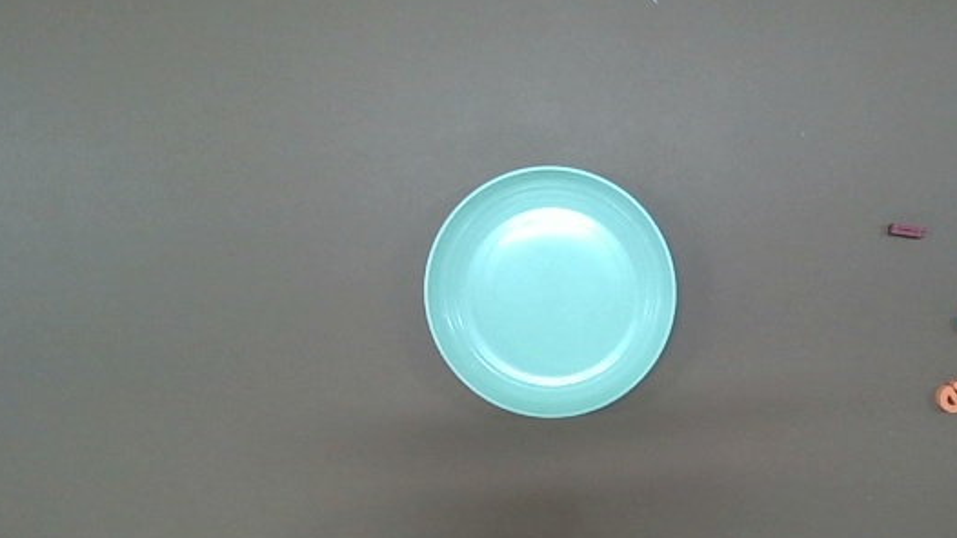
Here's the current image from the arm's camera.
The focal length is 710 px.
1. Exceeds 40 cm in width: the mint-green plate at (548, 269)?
no
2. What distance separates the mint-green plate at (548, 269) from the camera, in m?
The camera sees the mint-green plate at (548, 269) at a depth of 0.570 m.
